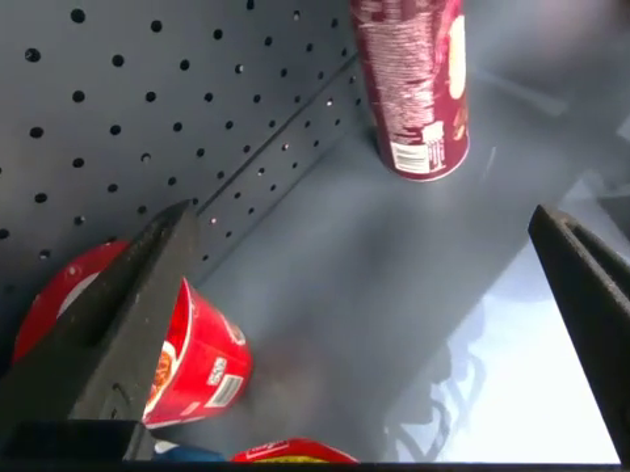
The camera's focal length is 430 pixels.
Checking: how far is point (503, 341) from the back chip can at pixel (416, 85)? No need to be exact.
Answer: 16 centimeters
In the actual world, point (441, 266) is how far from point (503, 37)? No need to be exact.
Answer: 20 centimeters
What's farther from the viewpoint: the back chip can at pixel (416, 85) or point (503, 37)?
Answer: point (503, 37)
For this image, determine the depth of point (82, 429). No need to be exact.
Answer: 6 centimeters
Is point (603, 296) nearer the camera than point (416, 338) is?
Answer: yep
